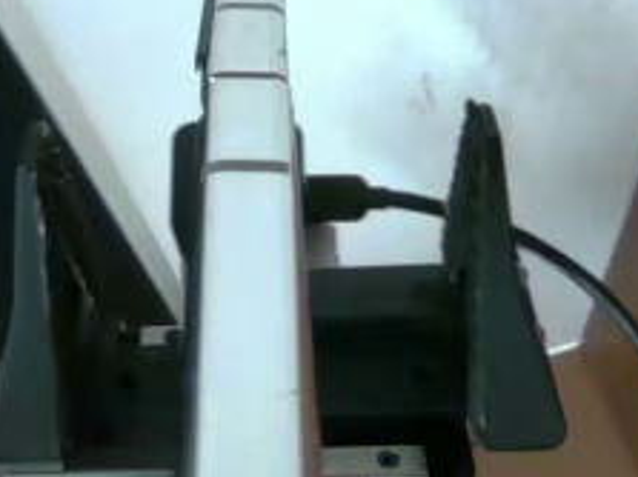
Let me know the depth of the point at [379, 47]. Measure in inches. 20.4 in
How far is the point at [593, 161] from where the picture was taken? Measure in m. 0.692 m
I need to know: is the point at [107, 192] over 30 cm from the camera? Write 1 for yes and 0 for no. 1
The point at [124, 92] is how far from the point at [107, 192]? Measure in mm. 105 mm
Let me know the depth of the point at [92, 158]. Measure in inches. 21.7 in
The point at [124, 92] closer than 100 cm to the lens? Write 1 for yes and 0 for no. 1
